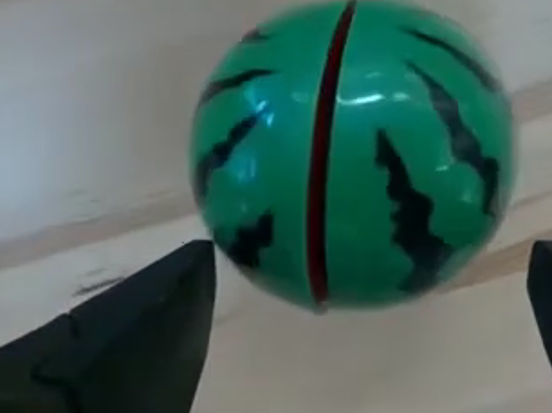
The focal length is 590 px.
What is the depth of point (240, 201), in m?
0.095
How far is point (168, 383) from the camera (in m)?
0.082
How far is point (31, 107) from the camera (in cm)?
14.1
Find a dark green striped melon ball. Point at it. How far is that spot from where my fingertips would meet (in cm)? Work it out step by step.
Where the fingertips would meet: pixel (387, 272), depth ≈ 11.0 cm
Dark green striped melon ball: pixel (350, 154), depth ≈ 9.1 cm
Ahead = object depth − fingertip depth = 9.1 − 11.0 = -1.9 cm
Right of the fingertips ≈ -0.7 cm
Down from the fingertips ≈ -2.2 cm
Straight-line distance = √(ahead² + right² + down²) = √((-1.9)² + (-0.7)² + (-2.2)²) = 3.0 cm
